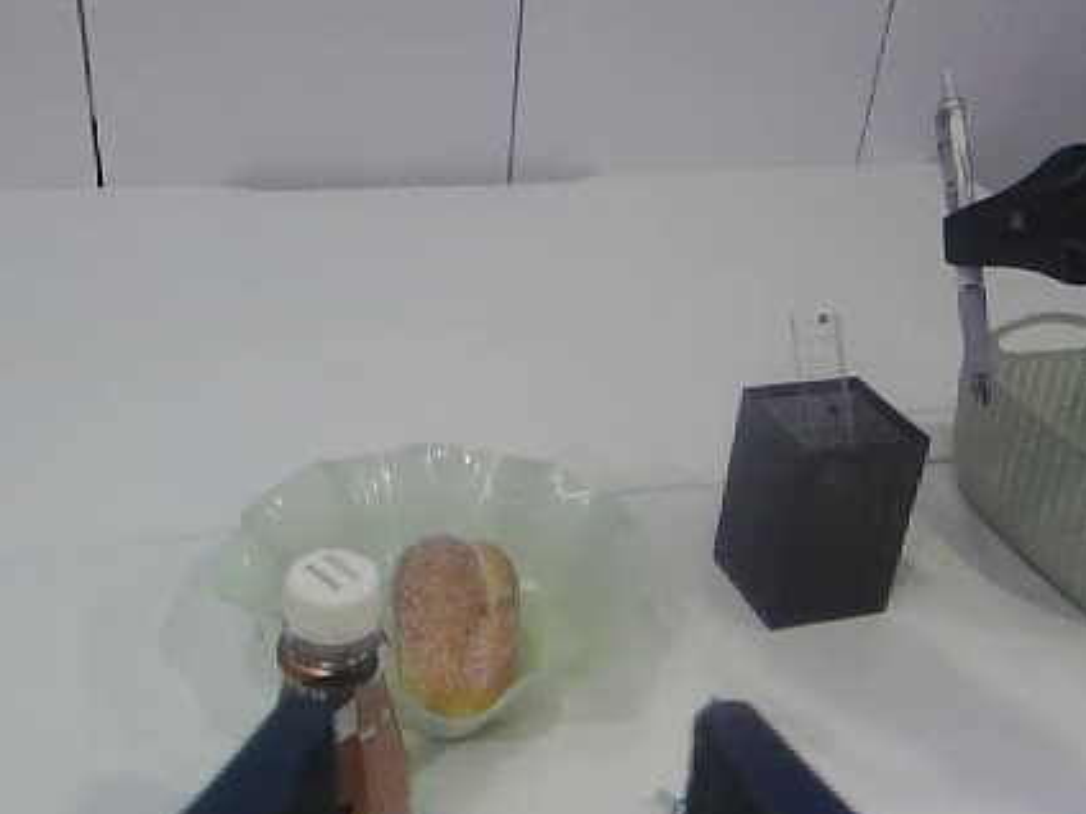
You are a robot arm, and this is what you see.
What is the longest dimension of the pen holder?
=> Around 0.137 metres
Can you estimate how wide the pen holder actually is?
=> Around 0.094 metres
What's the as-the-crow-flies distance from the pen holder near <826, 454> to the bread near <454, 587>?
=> Around 0.196 metres
